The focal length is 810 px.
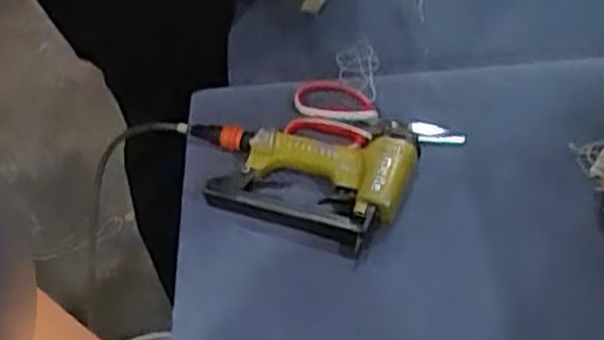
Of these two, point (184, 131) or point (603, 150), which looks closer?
point (603, 150)

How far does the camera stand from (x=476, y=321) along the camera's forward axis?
722 millimetres

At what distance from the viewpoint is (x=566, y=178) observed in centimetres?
84.0

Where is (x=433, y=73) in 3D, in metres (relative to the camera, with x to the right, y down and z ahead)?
(0.158, -0.117, 0.973)

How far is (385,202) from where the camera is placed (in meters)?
0.79

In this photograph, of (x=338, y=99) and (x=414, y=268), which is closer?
(x=414, y=268)

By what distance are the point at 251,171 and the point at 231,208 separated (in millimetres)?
51

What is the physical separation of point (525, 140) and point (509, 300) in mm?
397

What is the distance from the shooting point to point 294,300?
0.81m

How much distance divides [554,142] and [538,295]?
344 mm

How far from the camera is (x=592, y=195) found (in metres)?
0.81

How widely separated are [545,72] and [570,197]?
0.593 feet

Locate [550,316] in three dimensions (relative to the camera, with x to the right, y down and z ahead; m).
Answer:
(0.232, 0.137, 0.741)

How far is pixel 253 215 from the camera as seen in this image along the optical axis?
2.729 feet

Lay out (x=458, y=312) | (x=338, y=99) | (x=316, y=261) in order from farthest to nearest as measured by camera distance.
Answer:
(x=338, y=99) > (x=316, y=261) > (x=458, y=312)

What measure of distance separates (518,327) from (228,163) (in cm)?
35.8

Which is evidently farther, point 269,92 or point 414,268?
point 269,92

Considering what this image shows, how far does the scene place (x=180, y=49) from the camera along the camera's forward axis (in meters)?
1.05

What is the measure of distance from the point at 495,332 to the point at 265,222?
0.845ft

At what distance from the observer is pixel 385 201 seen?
791 mm

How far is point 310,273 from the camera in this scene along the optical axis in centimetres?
80.7

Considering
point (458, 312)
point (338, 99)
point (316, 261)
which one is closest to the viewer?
point (458, 312)

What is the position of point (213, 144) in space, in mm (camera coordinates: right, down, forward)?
(-99, -28, 913)
